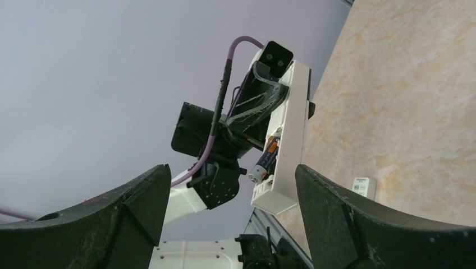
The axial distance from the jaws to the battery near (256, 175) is 0.7 cm.
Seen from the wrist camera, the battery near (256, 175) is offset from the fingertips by 1.7 cm right.
